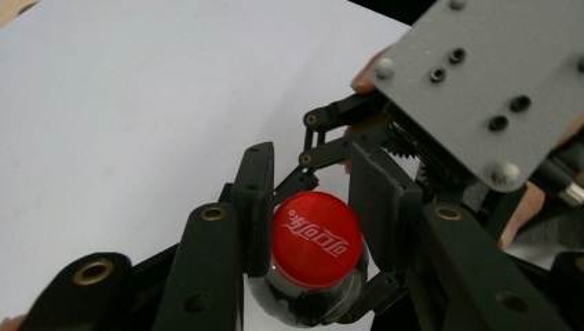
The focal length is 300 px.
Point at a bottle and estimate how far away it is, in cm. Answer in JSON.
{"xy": [307, 293], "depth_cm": 9.3}
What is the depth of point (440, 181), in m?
0.140
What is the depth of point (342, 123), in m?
0.170
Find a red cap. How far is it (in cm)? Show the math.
Pixel: (317, 240)
Endpoints: (316, 192), (316, 288)
Apparent size = 288 - 192 = 96 px
Physical size ~ 2.9 cm
Depth = focal length * physical size / apparent size = 300 * 2.9 / 96 = 9.1 cm
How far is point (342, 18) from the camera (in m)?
0.428
